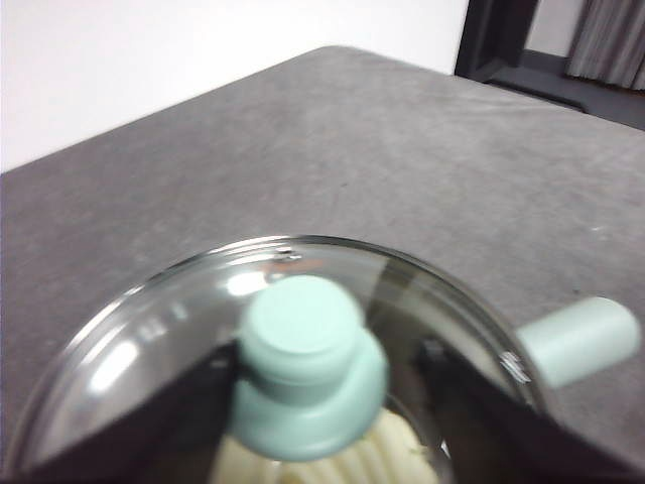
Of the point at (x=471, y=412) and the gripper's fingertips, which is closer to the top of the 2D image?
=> The gripper's fingertips
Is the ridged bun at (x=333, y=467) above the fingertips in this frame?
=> No
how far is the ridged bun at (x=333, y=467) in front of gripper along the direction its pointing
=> Approximately 6mm
